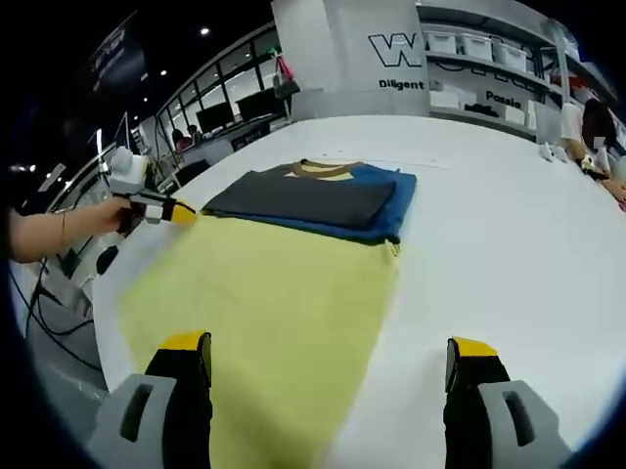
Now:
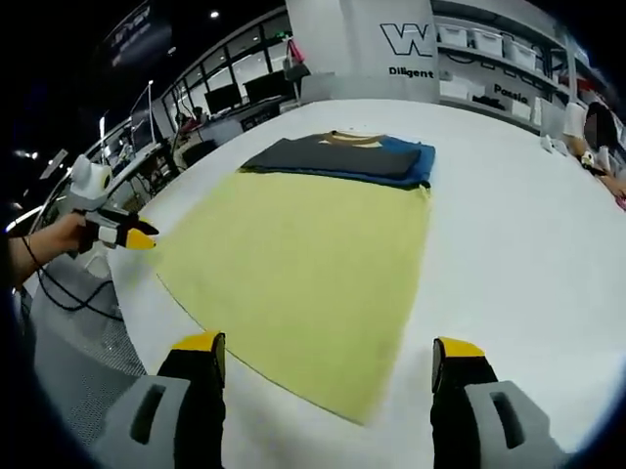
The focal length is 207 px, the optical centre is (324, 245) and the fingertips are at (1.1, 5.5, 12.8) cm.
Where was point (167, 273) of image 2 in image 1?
[133, 326]
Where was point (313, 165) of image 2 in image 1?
[270, 211]
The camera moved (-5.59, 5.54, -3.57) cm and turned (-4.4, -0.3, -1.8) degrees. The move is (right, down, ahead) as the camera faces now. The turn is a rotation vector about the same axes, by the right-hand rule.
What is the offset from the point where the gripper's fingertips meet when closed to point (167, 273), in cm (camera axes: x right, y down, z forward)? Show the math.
In image 1: (133, 326)
Lens distortion: too large to triangulate
Estimated depth ≈ 21.2 cm
Right of the camera ≈ -20.5 cm
Down from the camera ≈ 3.7 cm
Offset = (right, down, depth) − fingertips = (-20.5, 3.7, 21.2) − (1.1, 5.5, 12.8) = (-21.6, -1.8, 8.4) cm
Between the fingers? no
